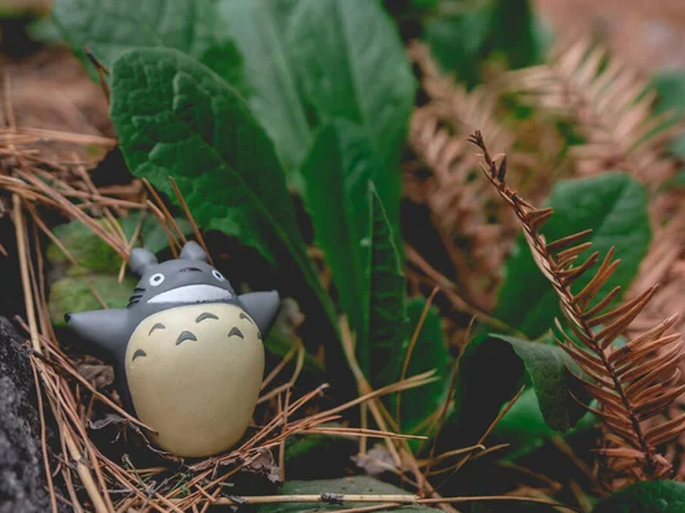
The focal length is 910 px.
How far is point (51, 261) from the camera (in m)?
0.219
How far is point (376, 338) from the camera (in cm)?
22.2
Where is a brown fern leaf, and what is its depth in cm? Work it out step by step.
Position in the image: (594, 339)
Opposite edges: (477, 131), (670, 474)
Size in the image = √((670 − 477)² + (474 − 131)²) = 394 px
True size ≈ 8.0 cm
Distance from the camera = focal length × true size ÷ size in the image = 910 × 8.0 ÷ 394 = 18.5 cm
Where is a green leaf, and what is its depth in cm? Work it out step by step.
Position in the image: (209, 156)
Opposite edges: (124, 55), (337, 335)
Size in the image = √((337 − 124)² + (335 − 55)²) = 352 px
True size ≈ 8.5 cm
Distance from the camera = focal length × true size ÷ size in the image = 910 × 8.5 ÷ 352 = 22.0 cm
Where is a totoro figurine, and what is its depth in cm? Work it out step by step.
Position in the image: (185, 351)
Opposite edges: (143, 250), (221, 450)
Size in the image = √((221 − 143)² + (450 − 250)²) = 215 px
True size ≈ 4.4 cm
Distance from the camera = focal length × true size ÷ size in the image = 910 × 4.4 ÷ 215 = 18.6 cm
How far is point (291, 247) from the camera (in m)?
0.236
